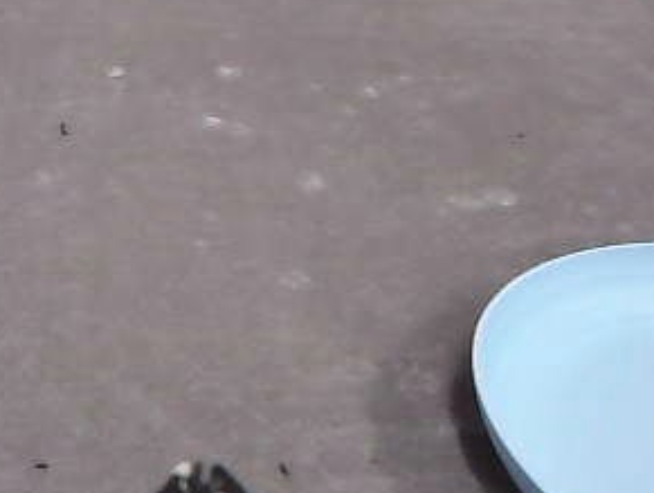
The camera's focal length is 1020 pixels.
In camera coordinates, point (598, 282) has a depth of 38.1 centimeters.
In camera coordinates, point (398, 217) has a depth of 45.4 centimeters.
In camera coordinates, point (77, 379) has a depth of 32.9 centimeters.
